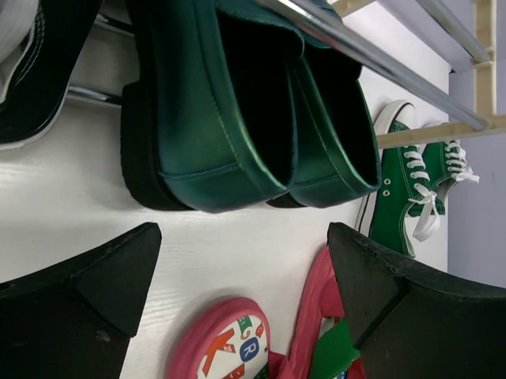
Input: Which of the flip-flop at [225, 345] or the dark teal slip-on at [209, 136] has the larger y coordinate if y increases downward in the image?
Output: the flip-flop
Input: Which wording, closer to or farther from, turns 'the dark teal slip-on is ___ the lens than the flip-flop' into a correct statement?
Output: closer to
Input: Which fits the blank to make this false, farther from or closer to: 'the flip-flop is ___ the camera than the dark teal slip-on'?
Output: closer to
